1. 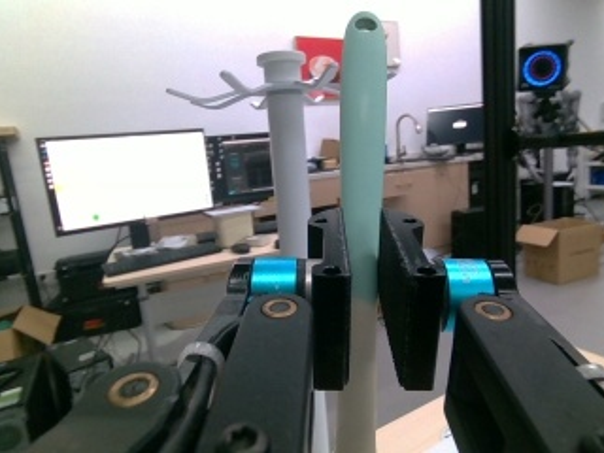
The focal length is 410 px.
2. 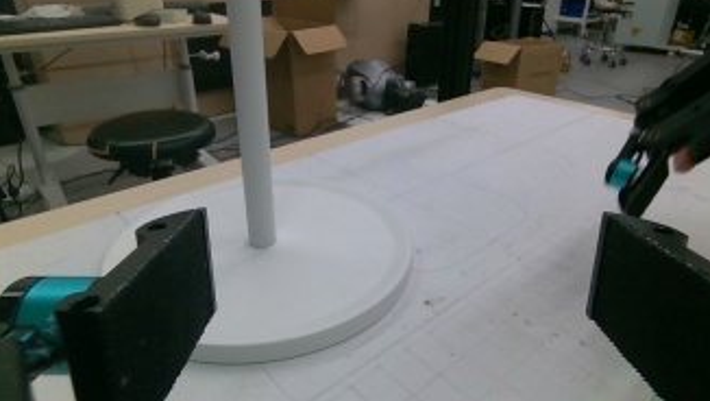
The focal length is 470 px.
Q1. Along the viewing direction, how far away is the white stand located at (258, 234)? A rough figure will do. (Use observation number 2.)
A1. The white stand located at (258, 234) sits about 0.3 meters away.

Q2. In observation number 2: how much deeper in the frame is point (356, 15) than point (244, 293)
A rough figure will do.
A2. 2.7 meters, approximately.

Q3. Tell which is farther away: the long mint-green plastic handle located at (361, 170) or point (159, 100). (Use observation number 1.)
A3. Point (159, 100), by depth.

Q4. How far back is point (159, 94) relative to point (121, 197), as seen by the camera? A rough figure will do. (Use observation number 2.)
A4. Depth difference is 1.5 meters.

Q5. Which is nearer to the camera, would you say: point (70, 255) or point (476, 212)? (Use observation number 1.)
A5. Point (70, 255), it seems.

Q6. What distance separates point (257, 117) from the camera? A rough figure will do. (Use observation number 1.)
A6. I'd estimate 3.1 meters.

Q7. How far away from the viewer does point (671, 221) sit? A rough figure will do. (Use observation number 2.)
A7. That's 0.4 meters.

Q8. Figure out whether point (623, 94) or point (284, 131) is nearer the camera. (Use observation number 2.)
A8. Point (284, 131) is nearer the lens.

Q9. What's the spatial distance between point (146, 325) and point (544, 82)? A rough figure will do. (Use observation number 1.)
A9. I get 1.8 meters.

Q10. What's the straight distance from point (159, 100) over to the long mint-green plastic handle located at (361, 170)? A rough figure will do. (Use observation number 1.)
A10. roughly 3.0 meters

